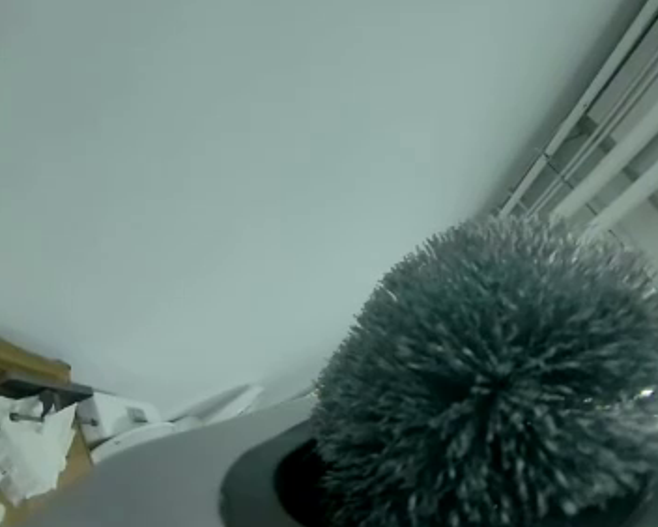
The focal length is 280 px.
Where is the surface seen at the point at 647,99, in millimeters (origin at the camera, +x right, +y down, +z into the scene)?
(1109, -636, 502)

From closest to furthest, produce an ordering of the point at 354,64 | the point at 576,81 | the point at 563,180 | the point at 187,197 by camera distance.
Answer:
the point at 354,64 → the point at 187,197 → the point at 576,81 → the point at 563,180

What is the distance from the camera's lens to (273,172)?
60.9 cm

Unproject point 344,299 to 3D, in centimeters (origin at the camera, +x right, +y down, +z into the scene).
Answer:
(7.8, 18.9, 149.0)

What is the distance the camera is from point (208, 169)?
52.6 cm

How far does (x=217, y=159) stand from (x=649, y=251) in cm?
178.8

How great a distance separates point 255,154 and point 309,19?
261 mm

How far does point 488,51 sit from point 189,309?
1071mm

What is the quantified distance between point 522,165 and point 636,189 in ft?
1.96

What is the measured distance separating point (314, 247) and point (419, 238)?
2.016 ft

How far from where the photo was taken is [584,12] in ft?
1.38

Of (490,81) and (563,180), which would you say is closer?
(490,81)

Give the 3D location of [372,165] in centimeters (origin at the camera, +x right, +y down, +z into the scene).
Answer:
(10.7, -26.3, 73.1)

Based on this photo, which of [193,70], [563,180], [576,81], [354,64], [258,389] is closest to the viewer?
[193,70]

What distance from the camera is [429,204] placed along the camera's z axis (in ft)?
3.51

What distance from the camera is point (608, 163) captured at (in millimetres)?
684

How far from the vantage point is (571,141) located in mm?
934

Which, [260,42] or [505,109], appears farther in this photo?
[505,109]

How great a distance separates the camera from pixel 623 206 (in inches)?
26.95

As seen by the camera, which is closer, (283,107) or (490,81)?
(283,107)

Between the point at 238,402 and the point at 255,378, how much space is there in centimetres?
20.7

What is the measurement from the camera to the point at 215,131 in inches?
18.55

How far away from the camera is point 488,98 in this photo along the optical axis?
0.66 meters
